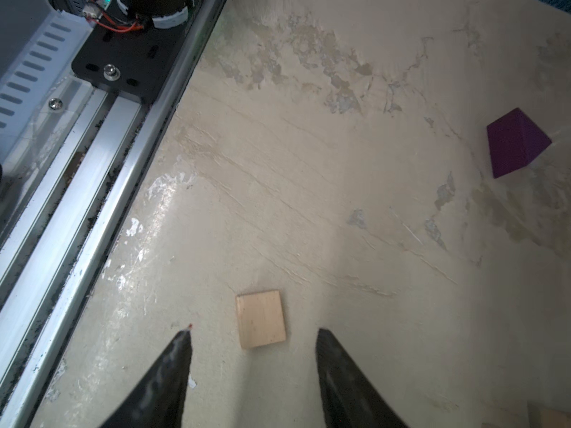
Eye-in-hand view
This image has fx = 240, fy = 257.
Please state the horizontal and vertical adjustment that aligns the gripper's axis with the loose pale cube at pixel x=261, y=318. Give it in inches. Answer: right 0.2, down 1.6
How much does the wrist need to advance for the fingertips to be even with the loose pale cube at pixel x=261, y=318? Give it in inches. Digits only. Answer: 1.9
